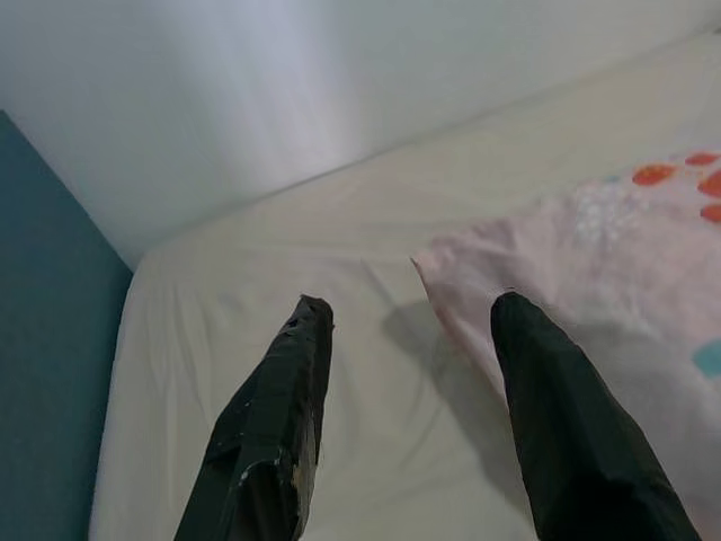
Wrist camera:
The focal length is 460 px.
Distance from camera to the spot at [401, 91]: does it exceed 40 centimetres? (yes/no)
Yes

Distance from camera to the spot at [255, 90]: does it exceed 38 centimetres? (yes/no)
Yes

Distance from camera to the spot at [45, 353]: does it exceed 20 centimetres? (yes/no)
Yes

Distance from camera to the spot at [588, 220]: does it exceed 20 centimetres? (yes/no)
Yes

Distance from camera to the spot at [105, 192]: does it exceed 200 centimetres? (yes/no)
No

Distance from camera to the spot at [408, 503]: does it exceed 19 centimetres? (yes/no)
Yes

